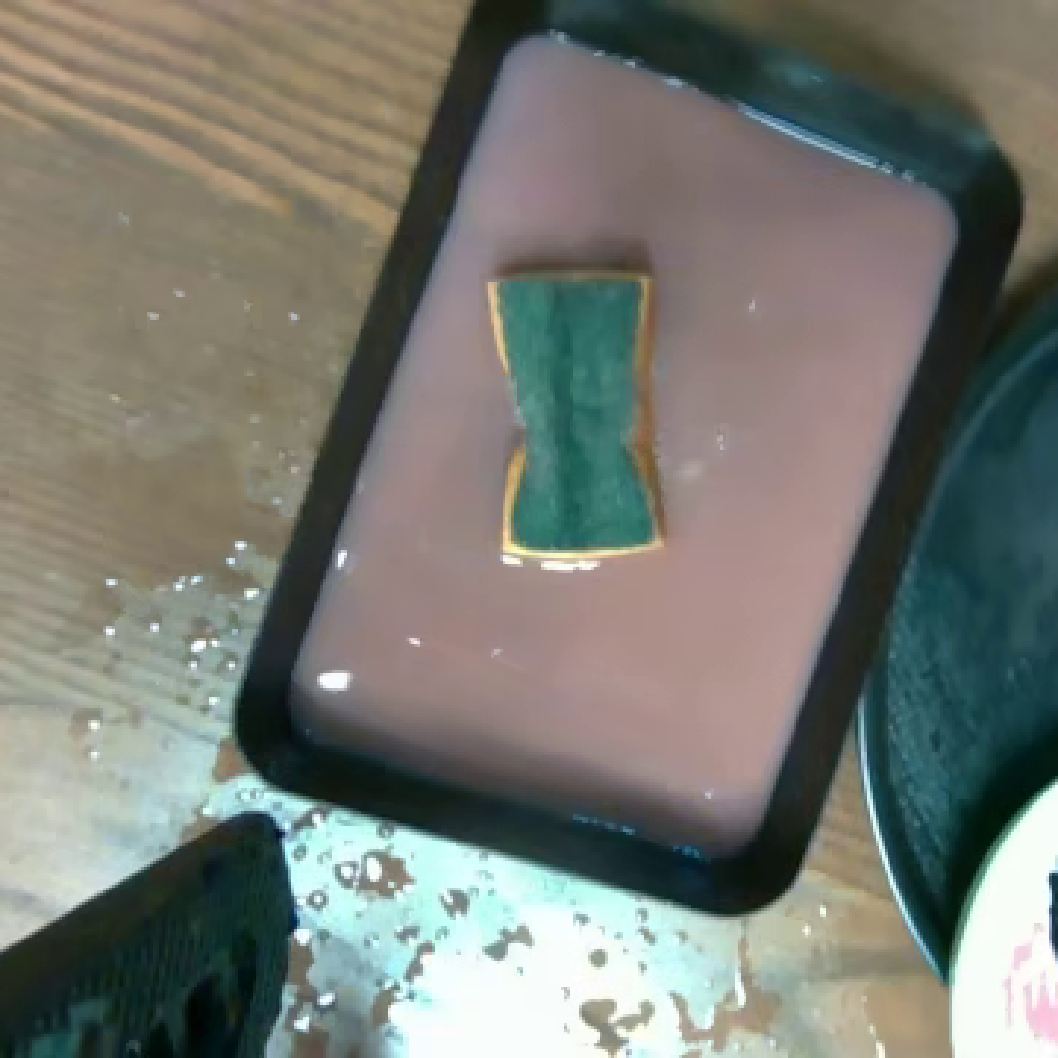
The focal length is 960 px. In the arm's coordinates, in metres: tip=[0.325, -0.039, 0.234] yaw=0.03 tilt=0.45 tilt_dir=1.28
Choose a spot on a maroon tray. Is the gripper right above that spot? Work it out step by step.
Maroon tray: at (697, 648)
Going straight down, the gripper lands at: (568, 607)
Offset right in the picture ≈ 0.046 m
Offset up in the picture ≈ -0.014 m
Picture right, in the arm's axes = (cos(yaw), sin(yaw)) = (cos(0.03), sin(0.03)) = (1.000, 0.030)
Picture up, in the arm's axes = (-sin(yaw), cos(yaw)) = (-0.030, 1.000)
Move = offset right · picture right + offset up · picture up = 0.046 · (1.000, 0.030) + (-0.014) · (-0.030, 1.000) = (0.046, -0.013) m
Goal = tip + move = (0.325, -0.039) + (0.046, -0.013) = (0.371, -0.052) m
Length of the move = √(0.046² + (-0.013)²) = 0.048 m
Lined up (within 0.02 m)? 0.048 ≥ 0.02, so no
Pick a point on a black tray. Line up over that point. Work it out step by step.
Black tray: at (962, 677)
Going straight down, the gripper lands at: (568, 607)
Offset right in the picture ≈ 0.145 m
Offset up in the picture ≈ -0.027 m
Picture right, in the arm's axes = (cos(yaw), sin(yaw)) = (cos(0.03), sin(0.03)) = (1.000, 0.030)
Picture up, in the arm's axes = (-sin(yaw), cos(yaw)) = (-0.030, 1.000)
Move = offset right · picture right + offset up · picture up = 0.145 · (1.000, 0.030) + (-0.027) · (-0.030, 1.000) = (0.146, -0.023) m
Goal = tip + move = (0.325, -0.039) + (0.146, -0.023) = (0.471, -0.062) m
Length of the move = √(0.146² + (-0.023)²) = 0.148 m
Lined up already (within 0.02 m)? 0.148 ≥ 0.02, so no
